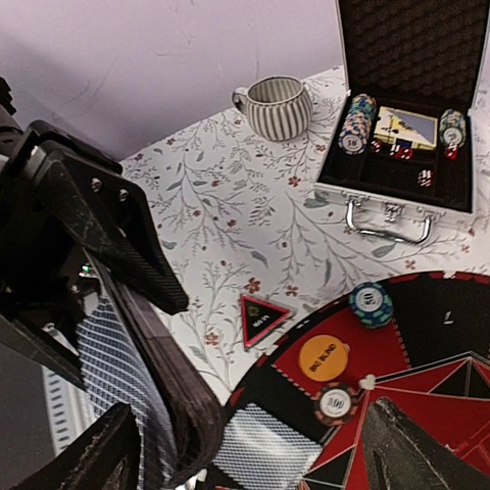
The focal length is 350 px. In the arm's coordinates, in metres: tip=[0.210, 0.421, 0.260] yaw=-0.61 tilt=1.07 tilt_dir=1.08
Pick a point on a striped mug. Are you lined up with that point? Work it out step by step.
Striped mug: at (276, 106)
Where the gripper would land, going straight down: (308, 443)
Offset right in the picture ≈ 0.009 m (as if seen from straight overhead; perspective puts the point's pixel left of the landing spot)
Offset up in the picture ≈ 0.406 m
Picture right, in the arm's axes = (cos(yaw), sin(yaw)) = (cos(-0.61), sin(-0.61)) = (0.820, -0.573)
Picture up, in the arm's axes = (-sin(yaw), cos(yaw)) = (0.573, 0.820)
Move = offset right × picture right + offset up × picture up = 0.009 × (0.820, -0.573) + 0.406 × (0.573, 0.820) = (0.240, 0.328) m
New position = tip + move = (0.210, 0.421) + (0.240, 0.328) = (0.450, 0.749) m
Length of the move = √(0.240² + 0.328²) = 0.406 m
Lined up (within 0.02 m)? 0.406 ≥ 0.02, so no
